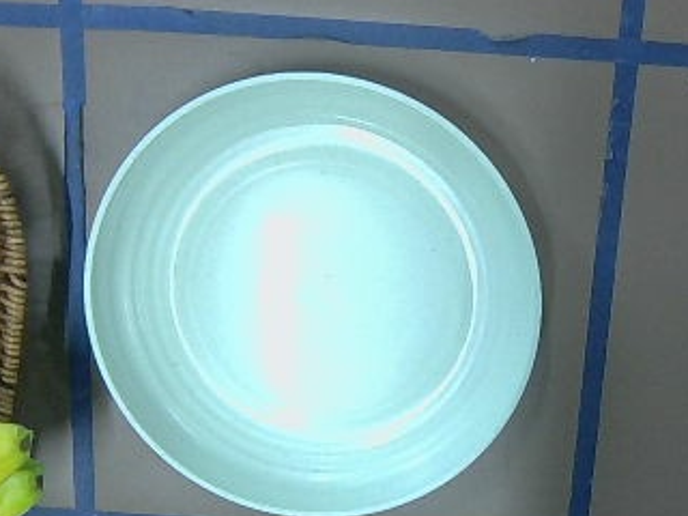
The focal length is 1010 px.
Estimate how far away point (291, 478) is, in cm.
46.3
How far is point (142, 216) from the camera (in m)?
0.432
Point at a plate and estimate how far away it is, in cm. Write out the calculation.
Location: (312, 265)
Edge pixels: (150, 133), (474, 457)
Size in the image = sqrt((474 - 150)^2 + (457 - 133)^2) = 458 px
True size ≈ 19.7 cm
Depth = focal length * true size / size in the image = 1010 * 19.7 / 458 = 43.4 cm
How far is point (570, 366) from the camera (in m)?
0.466
